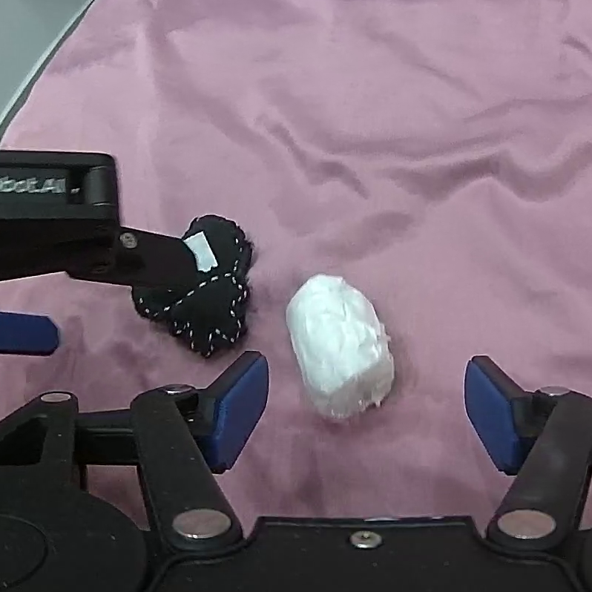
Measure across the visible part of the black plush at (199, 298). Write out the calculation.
True size ≈ 5.2 cm
Edge pixels: (170, 332), (250, 242)
Apparent size = √((250 - 170)² + (332 - 242)²) = 120 px
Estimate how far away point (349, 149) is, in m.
0.249
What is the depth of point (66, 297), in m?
0.263
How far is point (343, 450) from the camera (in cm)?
18.5
